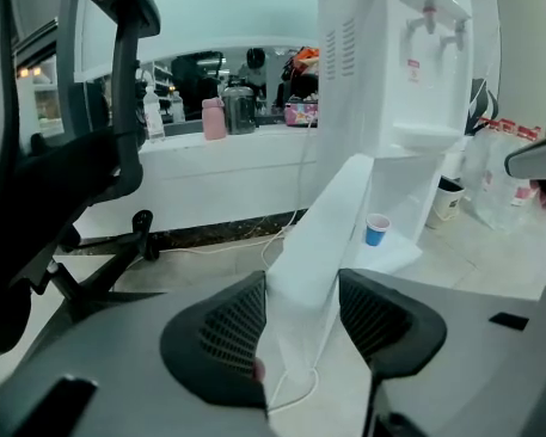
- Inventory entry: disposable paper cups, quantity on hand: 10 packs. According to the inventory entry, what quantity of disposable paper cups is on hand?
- The inventory entry lists 10 packs of disposable paper cups on hand.
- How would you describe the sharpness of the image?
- The image is somewhat soft, with limited fine detail in the background.
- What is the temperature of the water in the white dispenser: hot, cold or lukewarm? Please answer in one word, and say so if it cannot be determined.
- Unknown
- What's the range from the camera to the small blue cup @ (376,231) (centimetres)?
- 46 cm
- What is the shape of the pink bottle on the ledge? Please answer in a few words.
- Roughly cylindrical
